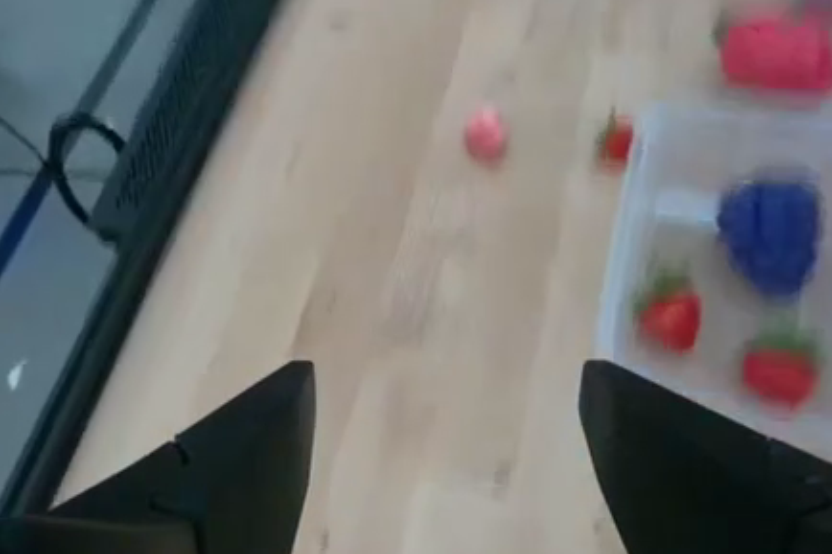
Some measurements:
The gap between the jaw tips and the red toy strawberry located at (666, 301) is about 24 centimetres.
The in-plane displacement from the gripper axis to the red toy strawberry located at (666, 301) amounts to 13 centimetres right and 6 centimetres down.
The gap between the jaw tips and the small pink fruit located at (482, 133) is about 31 centimetres.
